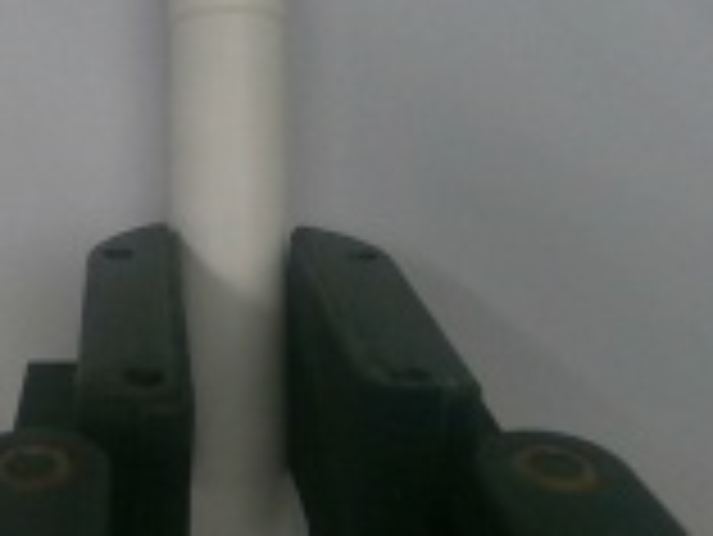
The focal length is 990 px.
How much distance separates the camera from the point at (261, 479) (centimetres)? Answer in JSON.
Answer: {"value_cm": 8.8}
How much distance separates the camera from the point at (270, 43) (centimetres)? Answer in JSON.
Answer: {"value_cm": 9.7}
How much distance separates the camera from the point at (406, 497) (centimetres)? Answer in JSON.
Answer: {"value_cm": 7.4}
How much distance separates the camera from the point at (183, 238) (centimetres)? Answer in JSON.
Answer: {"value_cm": 8.9}
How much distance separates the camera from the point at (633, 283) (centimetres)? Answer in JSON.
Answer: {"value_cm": 12.2}
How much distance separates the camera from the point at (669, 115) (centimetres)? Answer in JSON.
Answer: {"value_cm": 12.4}
